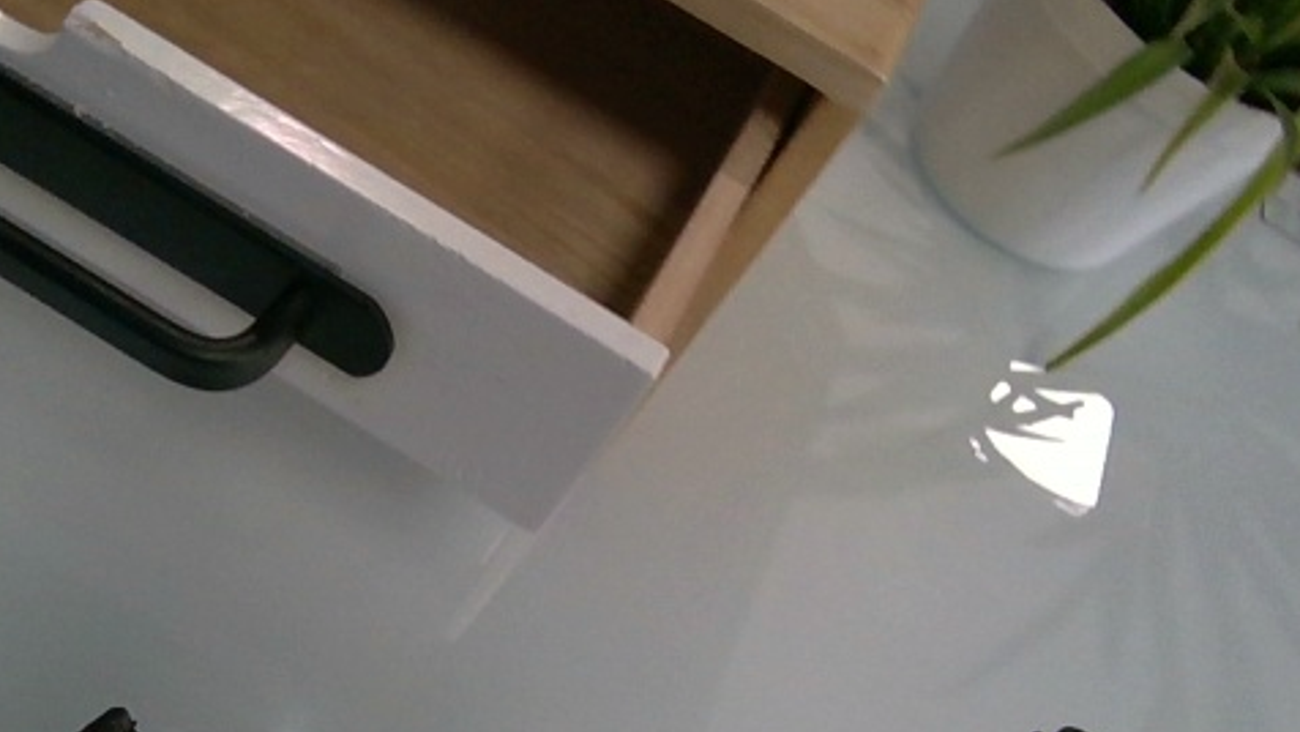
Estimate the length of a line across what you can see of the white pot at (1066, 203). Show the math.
True size ≈ 14.0 cm
Edge pixels: (956, 50), (1183, 217)
Size in the image = √((1183 - 956)² + (217 - 50)²) = 282 px
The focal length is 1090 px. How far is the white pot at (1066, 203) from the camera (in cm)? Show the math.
Distance from the camera = focal length × true size / size in the image = 1090 × 14.0 / 282 = 54.1 cm
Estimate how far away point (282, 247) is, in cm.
23.8
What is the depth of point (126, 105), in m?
0.231
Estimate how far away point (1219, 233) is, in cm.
47.5
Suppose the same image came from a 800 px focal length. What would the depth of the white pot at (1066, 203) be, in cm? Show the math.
Distance from the camera = focal length × true size / size in the image = 800 × 14.0 / 282 = 39.7 cm
